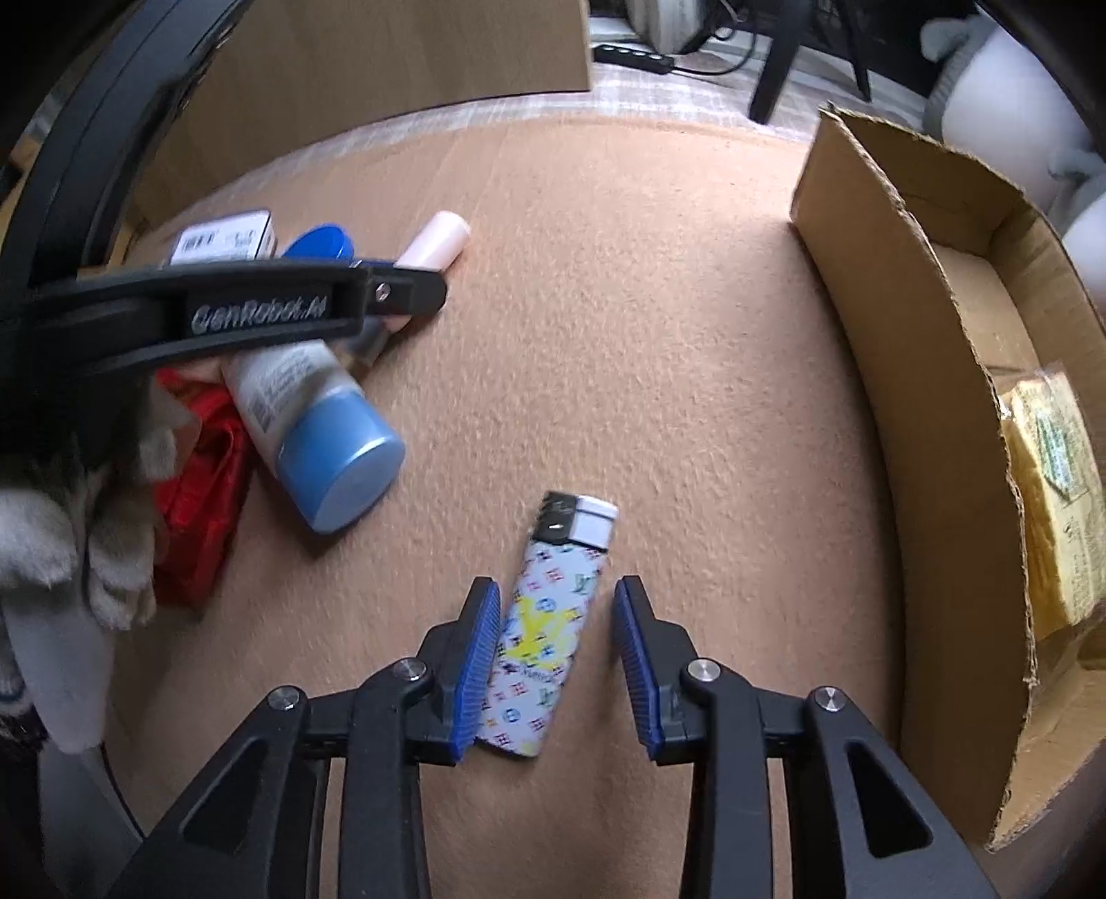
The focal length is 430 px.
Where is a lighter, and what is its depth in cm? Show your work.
Pixel: (547, 623)
Edge pixels: (507, 613), (581, 634)
Apparent span = √((581 - 507)² + (634 - 613)²) = 77 px
Actual span ≈ 2.2 cm
Distance from the camera = focal length × actual span / apparent span = 430 × 2.2 / 77 = 12.3 cm
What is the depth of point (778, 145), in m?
0.165
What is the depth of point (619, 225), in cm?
16.0
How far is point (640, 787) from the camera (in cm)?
11.1
